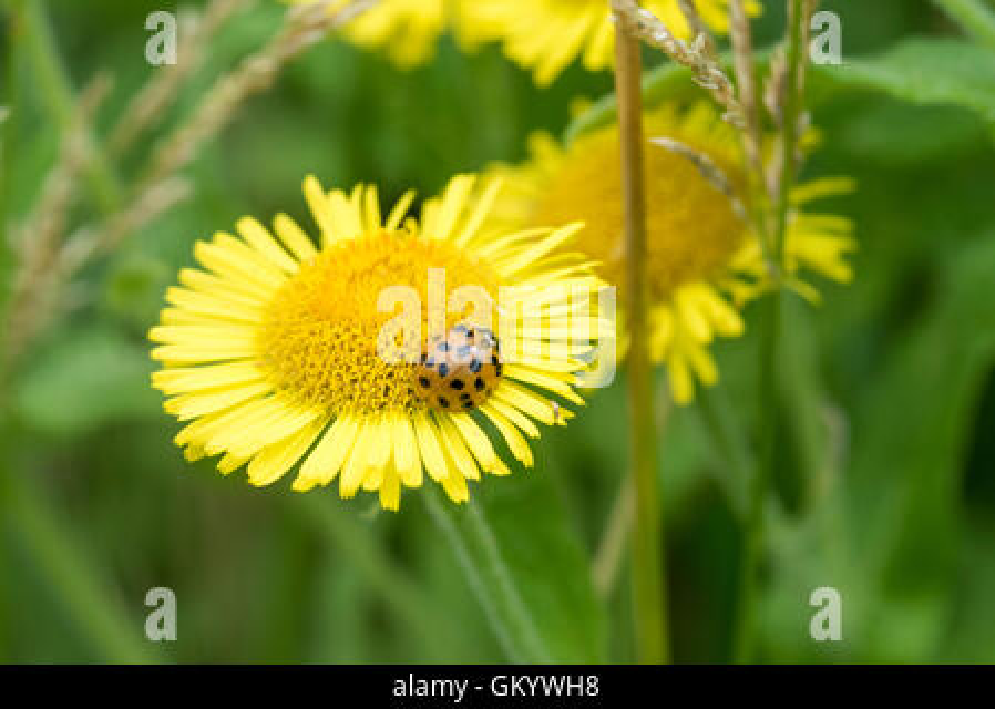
What's the z-distance of the plant stem at (639, 364) from the camera?
Options: 75 millimetres | 136 millimetres | 41 millimetres
136 millimetres
What's the z-distance of the ladybird at (459, 368) from the camera?
Options: 126 millimetres | 58 millimetres | 27 millimetres | 13 millimetres
126 millimetres
What's the z-distance of the point at (989, 69) from the camera?
Options: 243 millimetres | 147 millimetres
147 millimetres
What's the z-distance of the point at (255, 435) from the camera?
Options: 128 millimetres | 66 millimetres
128 millimetres
